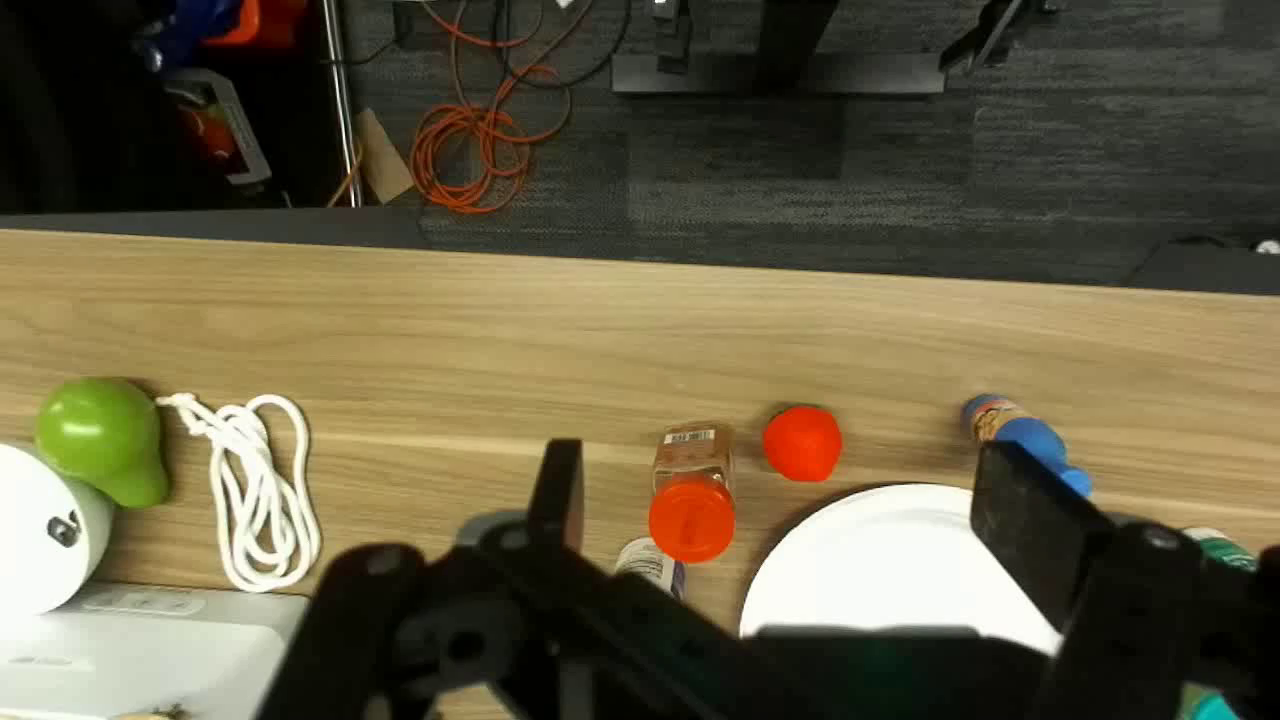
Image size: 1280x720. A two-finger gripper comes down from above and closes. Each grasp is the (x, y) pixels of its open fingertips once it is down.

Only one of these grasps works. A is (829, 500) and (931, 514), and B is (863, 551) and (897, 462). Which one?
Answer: B

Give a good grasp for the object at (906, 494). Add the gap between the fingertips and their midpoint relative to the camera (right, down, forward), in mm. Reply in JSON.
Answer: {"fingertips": [[780, 503], [858, 564]], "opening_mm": 64, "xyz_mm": [111, 108, 466]}

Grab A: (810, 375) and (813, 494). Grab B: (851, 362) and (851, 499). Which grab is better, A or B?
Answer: A

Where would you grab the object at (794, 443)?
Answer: [[795, 384], [807, 486]]

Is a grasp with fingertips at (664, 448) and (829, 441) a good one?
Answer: No

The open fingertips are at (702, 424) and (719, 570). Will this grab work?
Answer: Yes

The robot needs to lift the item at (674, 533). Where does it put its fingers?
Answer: [[633, 490], [754, 510]]

